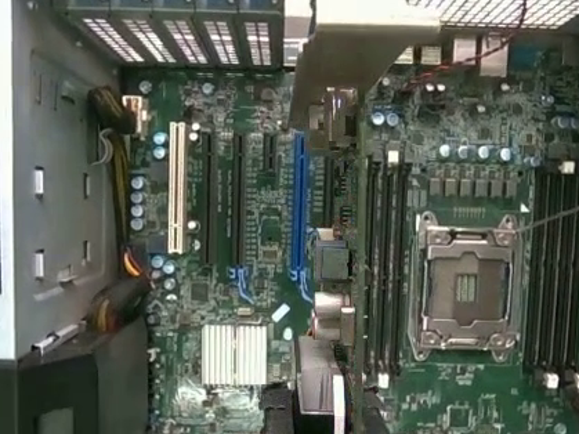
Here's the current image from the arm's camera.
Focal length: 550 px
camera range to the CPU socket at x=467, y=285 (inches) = 14.5
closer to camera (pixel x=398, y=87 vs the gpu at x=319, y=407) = gpu at x=319, y=407
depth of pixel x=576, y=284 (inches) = 14.5
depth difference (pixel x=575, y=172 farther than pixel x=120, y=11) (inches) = 3.7
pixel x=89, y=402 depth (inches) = 10.0
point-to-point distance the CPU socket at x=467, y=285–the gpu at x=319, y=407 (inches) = 10.6
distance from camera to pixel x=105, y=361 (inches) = 10.7
